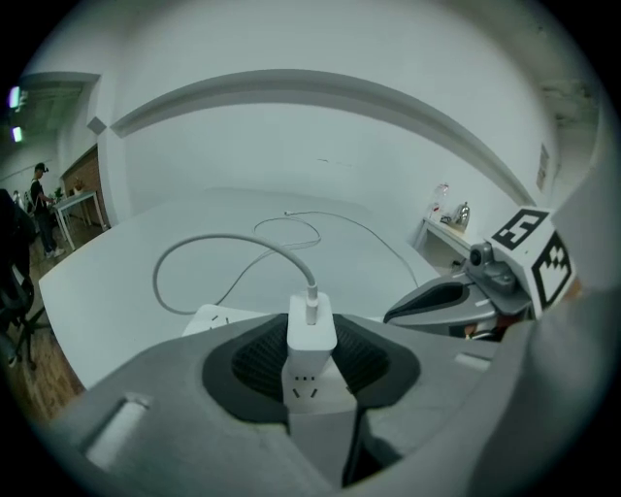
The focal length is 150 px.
Q1. For this image, is pixel (349, 173) less than 0.38 m away from the camera? Return a boolean.
A1. false

Q2. What's the depth to the charger at (311, 330)? No need to be exact.
A2. roughly 0.09 m

Q3. Of pixel (349, 280) and pixel (245, 229), which one is farther from the camera?
A3. pixel (245, 229)

Q4. Determine whether pixel (379, 253) is positioned at a distance of less than 0.6 m from the camera. Return a boolean.
A4. true

Q5. What's the depth of pixel (304, 110) in this frame? No need to be exact.
A5. roughly 0.72 m

Q6. For the log: distance between the charger at (311, 330) and pixel (179, 284)? No need to be exact.
A6. roughly 0.21 m

Q7. In terms of distance to the camera, which is greater: pixel (179, 284) or pixel (301, 248)?
A7. pixel (301, 248)

Q8. Give an estimate of the distance between pixel (349, 280) and pixel (379, 253). No need to be exact.
A8. roughly 0.16 m

